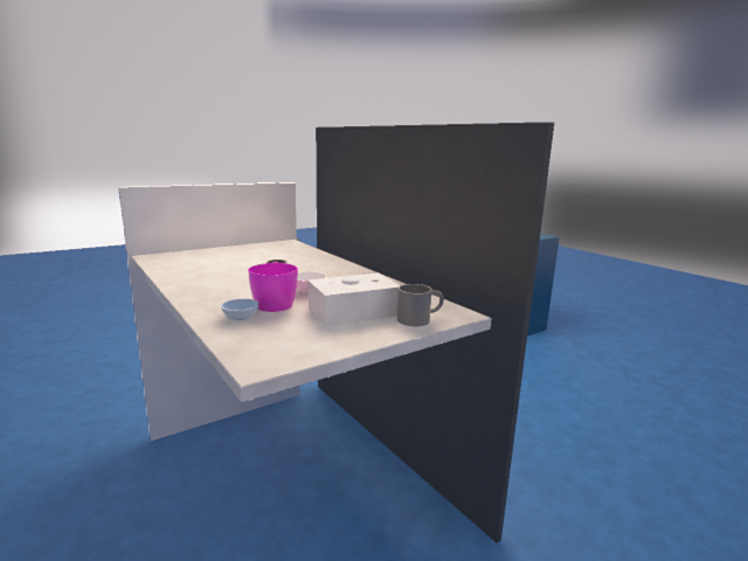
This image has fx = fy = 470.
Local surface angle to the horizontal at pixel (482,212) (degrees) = 90
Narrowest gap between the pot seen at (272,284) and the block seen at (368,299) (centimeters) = 2.8
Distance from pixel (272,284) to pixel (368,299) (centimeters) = 22.2
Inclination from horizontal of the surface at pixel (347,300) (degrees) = 90
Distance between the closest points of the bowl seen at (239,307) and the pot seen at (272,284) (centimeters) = 1.0
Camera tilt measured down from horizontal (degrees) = 16
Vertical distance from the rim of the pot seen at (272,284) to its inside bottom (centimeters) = 9.0
